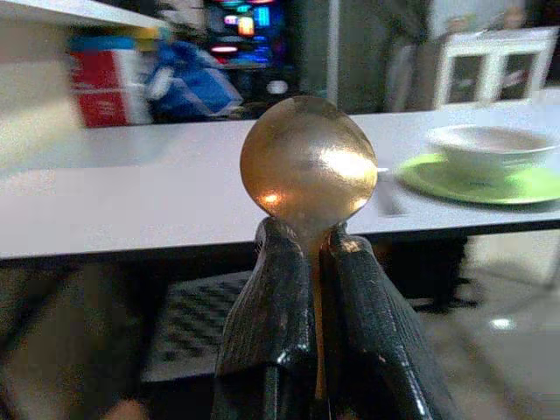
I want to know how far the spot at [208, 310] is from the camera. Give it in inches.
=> 36.8 in
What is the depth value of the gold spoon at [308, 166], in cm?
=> 10.4 cm
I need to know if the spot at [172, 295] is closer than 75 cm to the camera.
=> No
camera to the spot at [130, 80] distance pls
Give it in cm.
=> 95.8 cm
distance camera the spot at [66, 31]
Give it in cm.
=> 93.7 cm
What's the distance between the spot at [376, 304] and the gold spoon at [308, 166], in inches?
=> 2.0 in
